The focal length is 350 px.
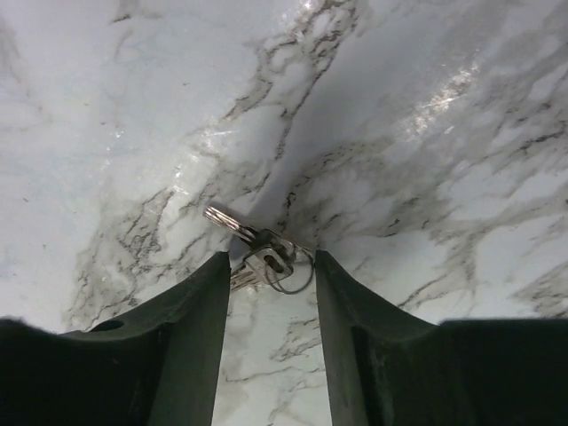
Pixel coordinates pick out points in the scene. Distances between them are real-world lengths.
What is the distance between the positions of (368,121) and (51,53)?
0.396 feet

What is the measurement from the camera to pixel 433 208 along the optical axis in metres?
0.137

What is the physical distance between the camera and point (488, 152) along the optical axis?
0.126m

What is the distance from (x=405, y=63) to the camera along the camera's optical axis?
0.117 m

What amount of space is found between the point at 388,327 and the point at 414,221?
78 mm

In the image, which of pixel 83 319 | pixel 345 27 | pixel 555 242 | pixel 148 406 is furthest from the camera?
pixel 83 319

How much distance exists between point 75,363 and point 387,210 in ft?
0.392

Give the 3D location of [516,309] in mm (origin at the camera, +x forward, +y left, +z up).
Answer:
(151, -101, -41)

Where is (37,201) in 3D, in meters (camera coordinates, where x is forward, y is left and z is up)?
(0.156, 0.113, 0.006)

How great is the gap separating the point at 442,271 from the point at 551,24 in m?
0.094

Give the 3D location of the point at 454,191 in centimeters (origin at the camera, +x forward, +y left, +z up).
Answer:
(13.3, -6.5, 0.9)

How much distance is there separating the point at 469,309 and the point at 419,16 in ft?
0.396

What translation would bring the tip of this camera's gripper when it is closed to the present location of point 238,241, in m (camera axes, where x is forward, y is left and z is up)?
(0.004, 0.015, 0.008)

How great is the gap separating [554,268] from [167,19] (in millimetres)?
177

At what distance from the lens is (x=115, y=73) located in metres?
0.129

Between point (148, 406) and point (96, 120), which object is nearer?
point (148, 406)

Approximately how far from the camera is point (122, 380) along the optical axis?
0.052 meters

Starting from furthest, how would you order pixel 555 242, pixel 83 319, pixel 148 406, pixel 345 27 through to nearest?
pixel 83 319, pixel 555 242, pixel 345 27, pixel 148 406

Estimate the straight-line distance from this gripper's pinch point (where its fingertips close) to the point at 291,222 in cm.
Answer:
1.9

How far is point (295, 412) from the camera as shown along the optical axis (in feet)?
0.637

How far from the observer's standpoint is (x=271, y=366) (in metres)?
0.182

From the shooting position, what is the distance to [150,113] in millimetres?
134

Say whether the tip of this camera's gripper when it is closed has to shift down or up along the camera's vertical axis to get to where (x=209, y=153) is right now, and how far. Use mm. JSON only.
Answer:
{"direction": "up", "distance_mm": 44}

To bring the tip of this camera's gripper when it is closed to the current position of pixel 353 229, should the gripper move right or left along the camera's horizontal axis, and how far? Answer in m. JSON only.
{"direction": "right", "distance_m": 0.034}

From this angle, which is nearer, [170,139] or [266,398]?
[170,139]

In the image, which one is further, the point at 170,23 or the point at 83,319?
the point at 83,319

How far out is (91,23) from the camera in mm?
123
